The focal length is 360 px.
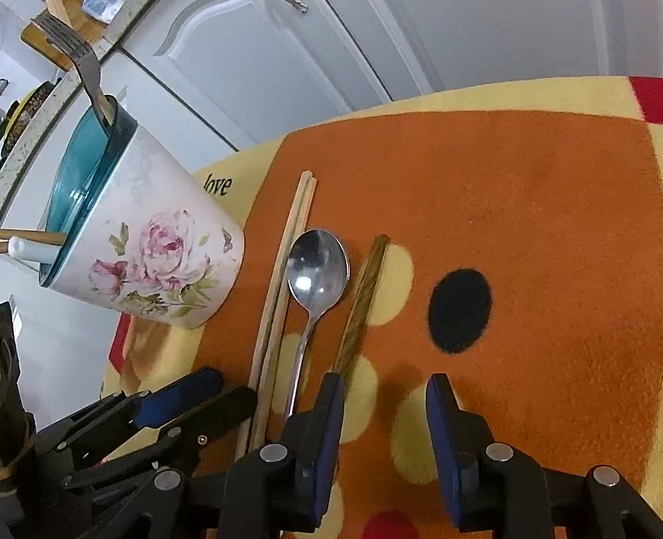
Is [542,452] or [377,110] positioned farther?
[377,110]

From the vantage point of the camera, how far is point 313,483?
0.069 m

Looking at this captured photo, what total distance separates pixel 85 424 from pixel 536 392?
225 millimetres

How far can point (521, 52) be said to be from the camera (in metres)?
0.372

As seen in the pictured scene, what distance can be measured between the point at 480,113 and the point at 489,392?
0.155 metres

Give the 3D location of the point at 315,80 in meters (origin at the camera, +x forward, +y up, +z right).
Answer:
(0.569, 0.334, -0.038)

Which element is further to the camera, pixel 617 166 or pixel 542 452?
pixel 617 166

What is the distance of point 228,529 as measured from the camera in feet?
0.171

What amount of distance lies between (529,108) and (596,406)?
15.8 centimetres

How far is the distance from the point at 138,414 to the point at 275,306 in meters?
0.101

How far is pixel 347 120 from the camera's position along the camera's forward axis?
0.816 ft

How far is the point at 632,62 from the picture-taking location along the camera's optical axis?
28.4 centimetres

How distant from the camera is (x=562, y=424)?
9.7 cm

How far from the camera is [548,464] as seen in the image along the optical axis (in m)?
0.093

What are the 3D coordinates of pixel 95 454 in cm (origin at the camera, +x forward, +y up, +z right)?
(14.2, -9.4, -13.2)

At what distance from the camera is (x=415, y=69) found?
1.576 ft

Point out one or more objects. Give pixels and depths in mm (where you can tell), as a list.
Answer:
- fork (78, 64)
- floral holder (144, 255): 180 mm

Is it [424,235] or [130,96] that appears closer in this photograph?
[424,235]
